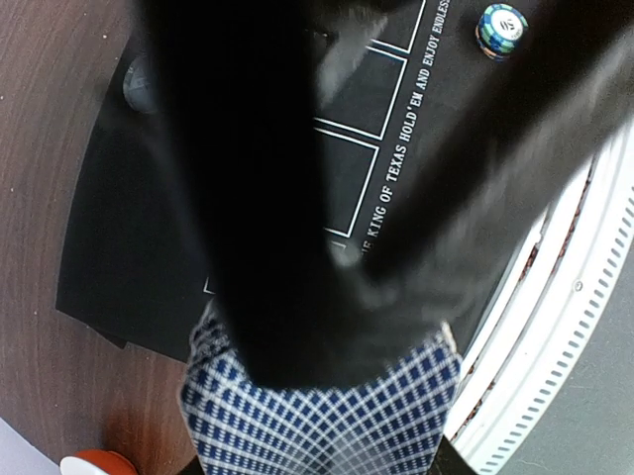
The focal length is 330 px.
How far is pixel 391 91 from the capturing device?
231 mm

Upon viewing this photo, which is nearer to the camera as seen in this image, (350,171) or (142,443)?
(350,171)

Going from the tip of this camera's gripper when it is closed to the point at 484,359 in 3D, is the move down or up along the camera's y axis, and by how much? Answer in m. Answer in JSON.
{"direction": "down", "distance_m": 0.048}

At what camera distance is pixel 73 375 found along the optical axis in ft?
0.94

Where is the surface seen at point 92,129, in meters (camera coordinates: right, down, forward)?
(-0.218, -0.111, 0.245)

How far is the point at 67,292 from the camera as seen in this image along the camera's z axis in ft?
0.83

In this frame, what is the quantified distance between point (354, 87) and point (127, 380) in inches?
13.64

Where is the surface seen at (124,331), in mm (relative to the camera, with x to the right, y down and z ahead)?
(-185, 76, 260)

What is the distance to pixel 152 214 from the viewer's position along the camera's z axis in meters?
0.25

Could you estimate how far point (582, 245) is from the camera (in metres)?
0.24

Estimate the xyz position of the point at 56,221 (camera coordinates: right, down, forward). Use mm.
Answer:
(-272, -27, 260)

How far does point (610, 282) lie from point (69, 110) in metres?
0.56

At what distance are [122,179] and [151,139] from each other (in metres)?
0.04

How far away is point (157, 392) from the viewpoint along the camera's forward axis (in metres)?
0.28

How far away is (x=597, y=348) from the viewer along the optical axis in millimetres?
255

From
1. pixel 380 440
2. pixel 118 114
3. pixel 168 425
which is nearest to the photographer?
pixel 380 440

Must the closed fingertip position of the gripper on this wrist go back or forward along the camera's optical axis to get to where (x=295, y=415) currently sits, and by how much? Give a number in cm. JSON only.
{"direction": "back", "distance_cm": 3.9}

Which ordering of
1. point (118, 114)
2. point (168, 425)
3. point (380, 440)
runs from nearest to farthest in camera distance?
point (380, 440), point (118, 114), point (168, 425)

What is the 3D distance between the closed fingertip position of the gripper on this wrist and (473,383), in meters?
0.23

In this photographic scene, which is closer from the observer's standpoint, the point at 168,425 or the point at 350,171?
the point at 350,171

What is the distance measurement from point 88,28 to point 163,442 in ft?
1.47

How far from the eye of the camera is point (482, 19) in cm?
19.4

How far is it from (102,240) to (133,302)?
63 millimetres

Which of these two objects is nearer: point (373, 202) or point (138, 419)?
point (373, 202)

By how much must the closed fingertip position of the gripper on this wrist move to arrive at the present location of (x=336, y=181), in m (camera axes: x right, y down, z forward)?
(0.006, -0.101, 0.150)

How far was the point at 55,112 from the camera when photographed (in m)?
0.24

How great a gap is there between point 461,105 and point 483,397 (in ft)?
0.85
